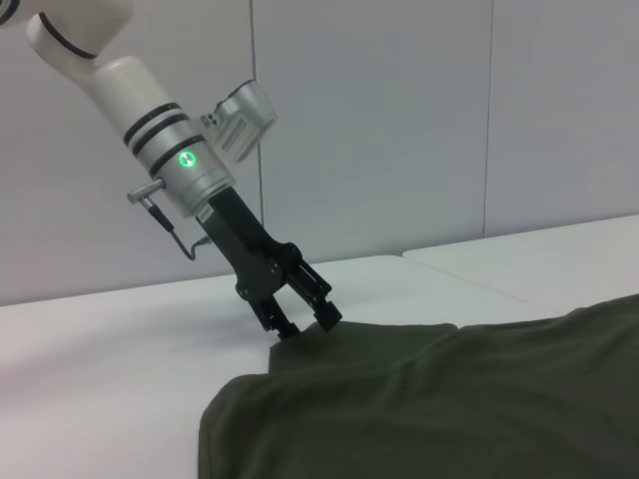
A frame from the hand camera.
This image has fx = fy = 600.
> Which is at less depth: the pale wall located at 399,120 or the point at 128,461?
Pretty sure it's the point at 128,461.
